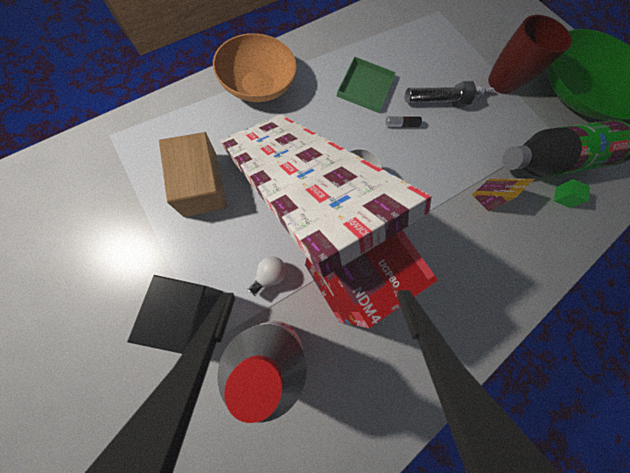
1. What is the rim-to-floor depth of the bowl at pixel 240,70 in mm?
Approx. 31 mm
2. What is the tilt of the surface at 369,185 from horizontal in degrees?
Approx. 33 deg
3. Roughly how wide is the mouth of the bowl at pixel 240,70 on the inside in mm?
Approx. 107 mm
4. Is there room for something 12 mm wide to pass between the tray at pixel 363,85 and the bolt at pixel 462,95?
Yes
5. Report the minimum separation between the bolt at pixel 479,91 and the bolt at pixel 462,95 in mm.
Approx. 22 mm
